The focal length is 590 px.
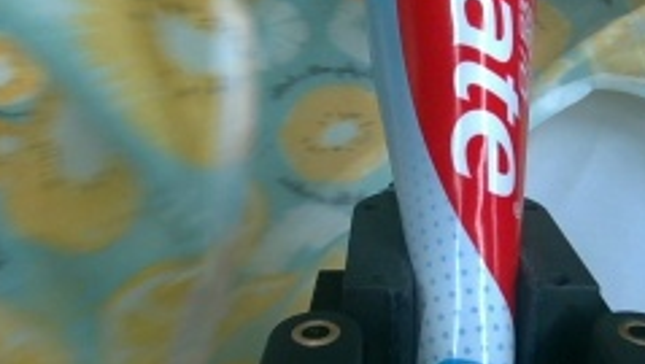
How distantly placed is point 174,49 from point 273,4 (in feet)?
0.149

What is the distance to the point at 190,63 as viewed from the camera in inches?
9.68

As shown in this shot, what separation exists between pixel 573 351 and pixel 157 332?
0.550 feet

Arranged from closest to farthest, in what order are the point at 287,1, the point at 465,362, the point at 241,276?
1. the point at 465,362
2. the point at 241,276
3. the point at 287,1

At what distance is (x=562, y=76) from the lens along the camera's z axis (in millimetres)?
228

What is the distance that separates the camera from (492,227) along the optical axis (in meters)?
0.078

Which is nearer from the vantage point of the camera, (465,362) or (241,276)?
(465,362)

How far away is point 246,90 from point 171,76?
0.100 ft

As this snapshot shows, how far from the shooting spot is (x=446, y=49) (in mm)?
78

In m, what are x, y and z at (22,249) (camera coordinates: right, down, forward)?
(-0.106, 0.024, 0.222)

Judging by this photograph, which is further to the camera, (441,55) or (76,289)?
(76,289)

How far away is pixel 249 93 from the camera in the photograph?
241 millimetres

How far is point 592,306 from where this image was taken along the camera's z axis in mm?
74

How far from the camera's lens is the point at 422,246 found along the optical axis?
81mm

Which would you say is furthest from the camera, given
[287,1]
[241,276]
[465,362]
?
[287,1]

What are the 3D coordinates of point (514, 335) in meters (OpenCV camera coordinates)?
(0.026, 0.021, 0.077)

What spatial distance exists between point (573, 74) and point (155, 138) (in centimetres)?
16.6

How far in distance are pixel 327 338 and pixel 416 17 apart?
0.044 m

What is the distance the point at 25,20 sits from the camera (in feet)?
0.853

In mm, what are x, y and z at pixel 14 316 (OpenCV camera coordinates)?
(-106, 47, 215)

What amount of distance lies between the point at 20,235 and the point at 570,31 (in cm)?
22.2

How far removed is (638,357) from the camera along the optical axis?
0.062 meters
